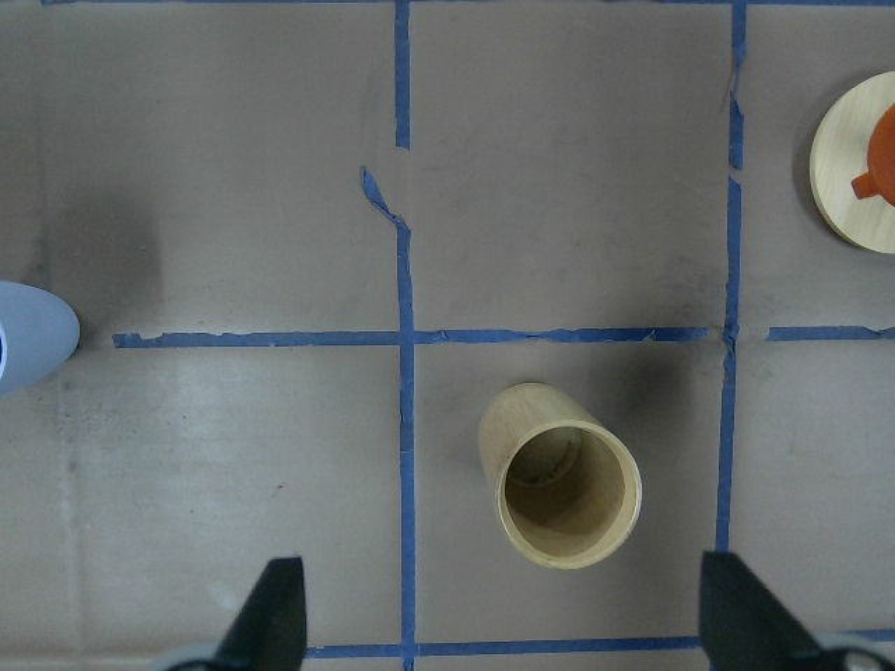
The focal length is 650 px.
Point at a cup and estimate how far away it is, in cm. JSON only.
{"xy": [564, 478], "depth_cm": 45.9}
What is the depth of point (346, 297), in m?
0.461
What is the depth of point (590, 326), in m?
0.468
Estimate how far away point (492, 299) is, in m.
0.464
